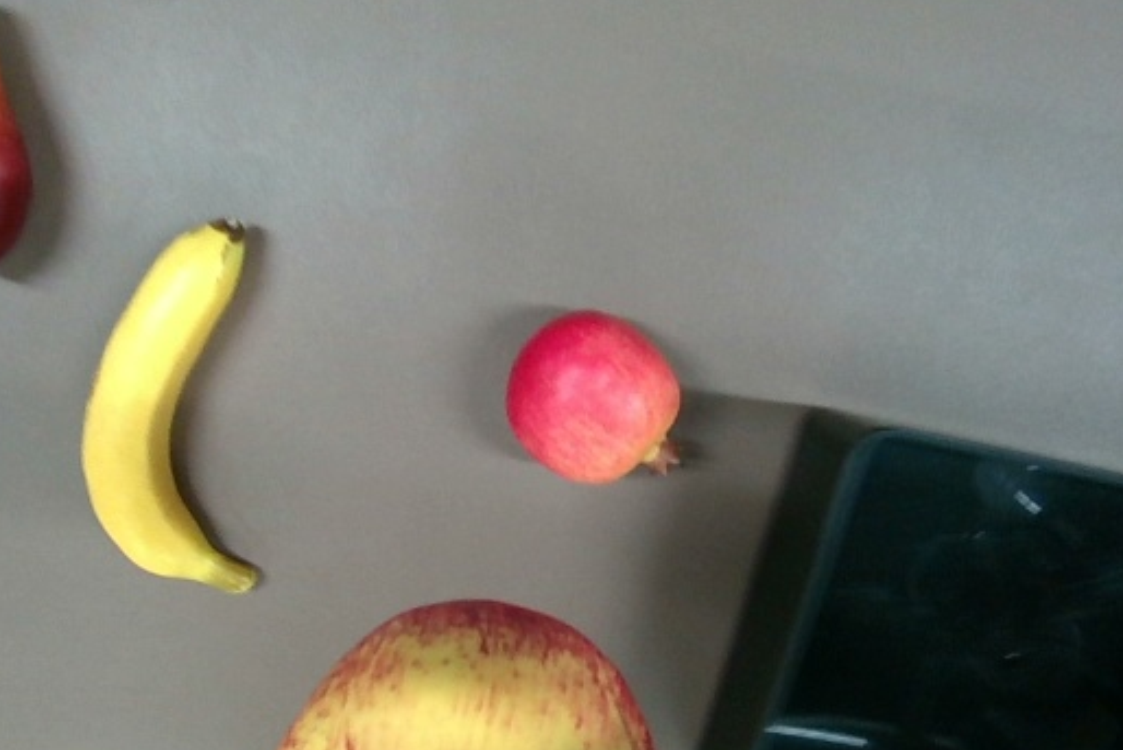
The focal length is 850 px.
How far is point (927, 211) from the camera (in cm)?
39.5
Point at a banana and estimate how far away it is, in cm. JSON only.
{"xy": [162, 331], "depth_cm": 39.6}
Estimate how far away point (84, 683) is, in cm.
49.4
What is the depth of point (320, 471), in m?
0.449
